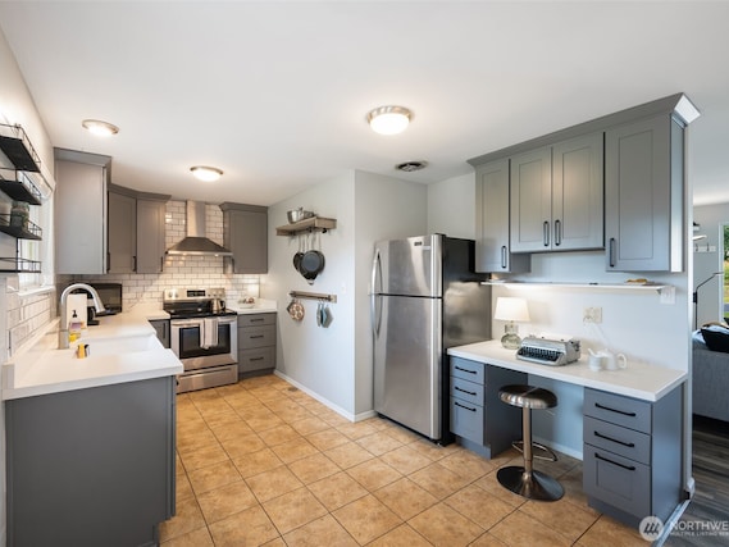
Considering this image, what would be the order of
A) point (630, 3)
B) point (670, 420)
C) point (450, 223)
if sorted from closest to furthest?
point (630, 3)
point (670, 420)
point (450, 223)

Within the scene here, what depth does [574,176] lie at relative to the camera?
8.42 ft

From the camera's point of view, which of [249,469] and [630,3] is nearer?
[630,3]

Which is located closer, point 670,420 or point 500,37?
point 500,37

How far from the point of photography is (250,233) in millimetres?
5077

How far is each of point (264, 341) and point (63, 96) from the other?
3.47 m

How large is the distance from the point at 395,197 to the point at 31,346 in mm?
3097

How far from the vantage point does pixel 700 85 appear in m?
2.02

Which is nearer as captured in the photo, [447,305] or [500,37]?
[500,37]

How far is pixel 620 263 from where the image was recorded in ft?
7.82

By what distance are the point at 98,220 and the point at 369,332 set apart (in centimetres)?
255

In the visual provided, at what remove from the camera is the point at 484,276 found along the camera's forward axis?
3.38m

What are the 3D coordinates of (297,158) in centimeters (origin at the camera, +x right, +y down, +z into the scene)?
(-59, -100, 313)

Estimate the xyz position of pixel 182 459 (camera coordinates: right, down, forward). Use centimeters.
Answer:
(-141, 143, 273)

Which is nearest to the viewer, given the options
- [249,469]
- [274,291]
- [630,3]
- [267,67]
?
[630,3]

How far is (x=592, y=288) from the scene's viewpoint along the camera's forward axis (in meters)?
2.74

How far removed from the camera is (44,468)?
1.58 m

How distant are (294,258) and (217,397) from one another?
1.83 meters

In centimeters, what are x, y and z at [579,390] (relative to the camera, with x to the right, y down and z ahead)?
(165, 90, 288)

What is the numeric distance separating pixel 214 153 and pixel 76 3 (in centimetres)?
168

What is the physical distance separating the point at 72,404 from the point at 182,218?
3726 millimetres

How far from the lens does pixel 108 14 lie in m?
1.38

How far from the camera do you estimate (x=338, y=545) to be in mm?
1906
